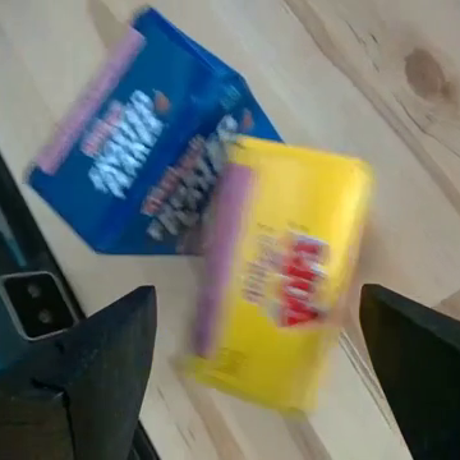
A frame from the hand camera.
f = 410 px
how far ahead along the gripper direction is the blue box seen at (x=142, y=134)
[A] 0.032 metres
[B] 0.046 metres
A
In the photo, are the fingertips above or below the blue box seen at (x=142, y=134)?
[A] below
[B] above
A
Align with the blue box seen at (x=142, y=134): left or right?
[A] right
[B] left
B
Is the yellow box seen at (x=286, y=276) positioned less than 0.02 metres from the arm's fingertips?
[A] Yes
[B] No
A
